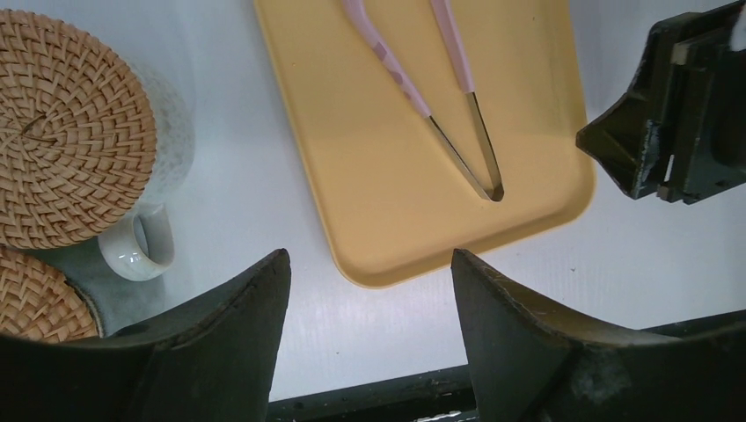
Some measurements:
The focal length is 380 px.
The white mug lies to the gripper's left.
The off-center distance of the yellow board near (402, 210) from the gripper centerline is 2.3 cm right.
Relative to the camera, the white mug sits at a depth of 19.2 cm.
